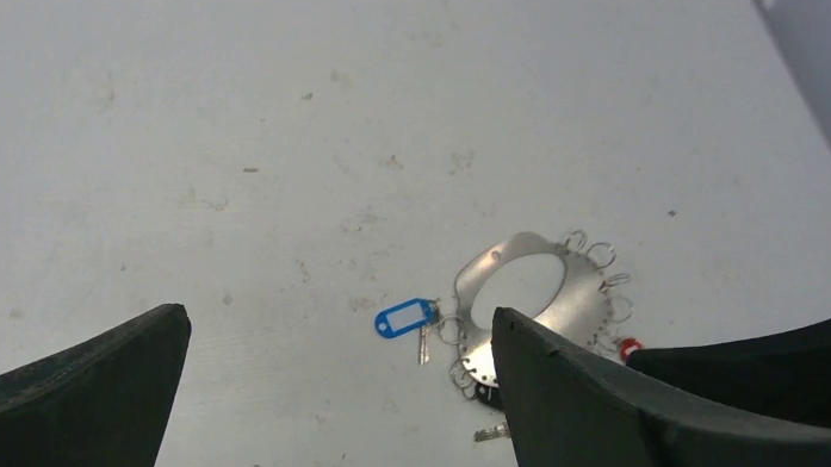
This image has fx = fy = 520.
| lateral correction for the small blue-tagged key at 405,316 | right |
| the small blue-tagged key at 405,316 distance from lens (centimetres) | 40.7 |
